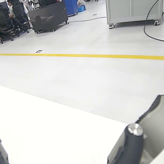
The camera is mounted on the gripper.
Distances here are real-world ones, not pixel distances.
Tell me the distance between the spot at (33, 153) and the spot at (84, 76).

about 1.39 m

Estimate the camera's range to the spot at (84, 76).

about 1.68 m

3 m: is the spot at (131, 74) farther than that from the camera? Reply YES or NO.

NO

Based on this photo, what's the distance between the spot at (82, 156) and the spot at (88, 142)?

about 0.03 m

